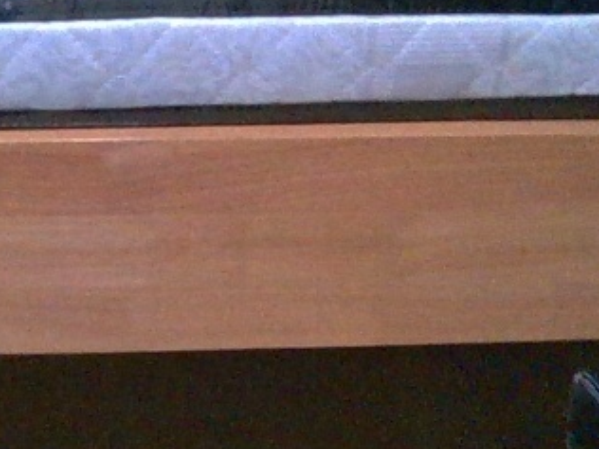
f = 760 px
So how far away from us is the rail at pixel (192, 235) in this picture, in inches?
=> 19.1 inches.
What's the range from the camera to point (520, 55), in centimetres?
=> 50.8 centimetres.
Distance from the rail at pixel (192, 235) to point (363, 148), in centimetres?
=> 12.1 centimetres.
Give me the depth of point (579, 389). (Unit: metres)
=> 0.106 metres.
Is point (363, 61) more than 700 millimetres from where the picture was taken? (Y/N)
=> N.
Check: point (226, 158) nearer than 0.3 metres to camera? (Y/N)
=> N.
